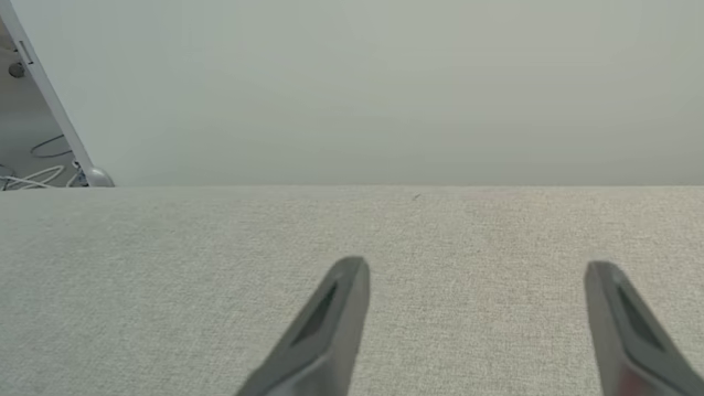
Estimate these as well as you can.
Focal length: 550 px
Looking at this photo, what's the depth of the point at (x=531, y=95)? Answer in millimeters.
It's roughly 630 mm from the lens.

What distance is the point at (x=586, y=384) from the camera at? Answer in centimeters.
Somewhere near 27.6 cm.

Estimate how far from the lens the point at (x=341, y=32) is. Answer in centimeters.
Estimated at 68.3 cm.

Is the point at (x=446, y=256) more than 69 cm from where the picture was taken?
no

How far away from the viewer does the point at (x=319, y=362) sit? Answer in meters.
Roughly 0.083 m.

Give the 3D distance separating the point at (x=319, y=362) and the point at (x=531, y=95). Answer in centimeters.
Estimated: 60.7 cm.

